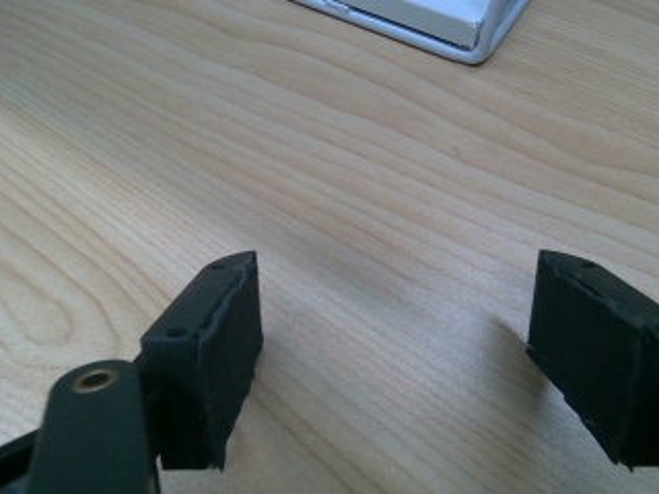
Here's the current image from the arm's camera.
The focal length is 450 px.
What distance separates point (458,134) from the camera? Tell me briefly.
The depth is 150 mm.

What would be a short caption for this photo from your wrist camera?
Open gripper above a wooden surface

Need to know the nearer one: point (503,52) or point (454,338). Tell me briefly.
It's point (454,338).

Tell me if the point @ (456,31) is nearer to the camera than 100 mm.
No

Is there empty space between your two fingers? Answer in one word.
Yes

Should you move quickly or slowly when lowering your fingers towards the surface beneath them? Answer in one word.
Slowly

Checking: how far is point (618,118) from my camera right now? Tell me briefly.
Somewhere near 154 mm.

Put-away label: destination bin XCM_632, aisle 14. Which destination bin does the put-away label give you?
XCM_632

